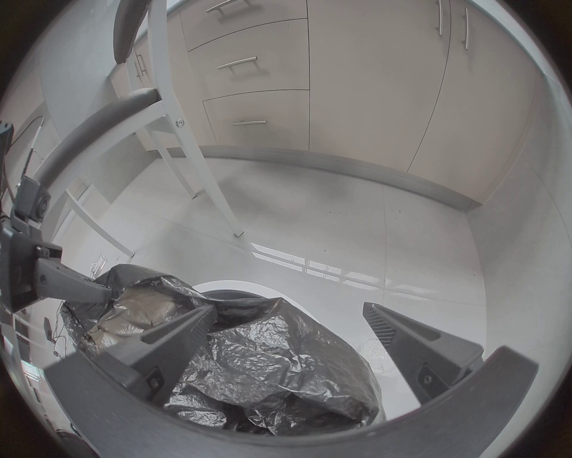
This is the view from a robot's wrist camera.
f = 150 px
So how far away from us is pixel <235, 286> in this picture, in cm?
approx. 15.7 cm
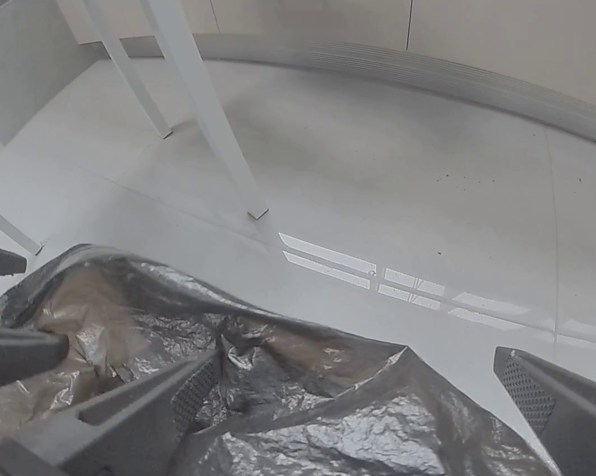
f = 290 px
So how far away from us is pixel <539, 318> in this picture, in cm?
approx. 29.6 cm
